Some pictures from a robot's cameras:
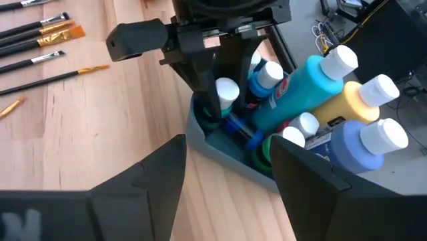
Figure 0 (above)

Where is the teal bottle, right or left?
Right

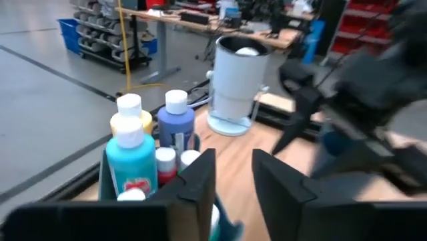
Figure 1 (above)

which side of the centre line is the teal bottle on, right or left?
Left

